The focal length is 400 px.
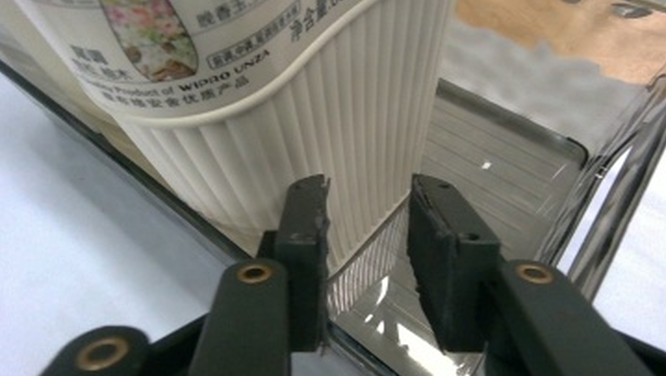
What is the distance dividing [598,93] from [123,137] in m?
0.18

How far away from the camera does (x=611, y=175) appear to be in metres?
0.15

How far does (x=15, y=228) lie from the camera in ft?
0.65

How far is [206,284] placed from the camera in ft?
0.58

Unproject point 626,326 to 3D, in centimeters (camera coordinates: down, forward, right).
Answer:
(5.4, 15.6, 11.4)

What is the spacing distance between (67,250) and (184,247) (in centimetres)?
5.7

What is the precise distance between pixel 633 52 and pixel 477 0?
64 millimetres

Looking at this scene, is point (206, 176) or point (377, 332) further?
point (377, 332)

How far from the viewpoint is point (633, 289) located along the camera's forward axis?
0.532 ft

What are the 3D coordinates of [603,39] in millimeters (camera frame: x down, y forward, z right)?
(-57, 154, 105)

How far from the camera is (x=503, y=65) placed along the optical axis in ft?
0.63

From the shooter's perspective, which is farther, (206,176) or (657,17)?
(657,17)

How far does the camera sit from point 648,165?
0.11 m

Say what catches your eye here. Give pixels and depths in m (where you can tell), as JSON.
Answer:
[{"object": "basket", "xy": [518, 139], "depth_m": 0.199}, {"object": "cream bottle", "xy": [312, 102]}]

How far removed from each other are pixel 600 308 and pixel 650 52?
9.9cm

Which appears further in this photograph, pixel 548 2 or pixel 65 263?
pixel 65 263

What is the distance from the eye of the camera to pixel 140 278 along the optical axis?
0.18 m

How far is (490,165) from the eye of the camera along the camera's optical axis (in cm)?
19.4
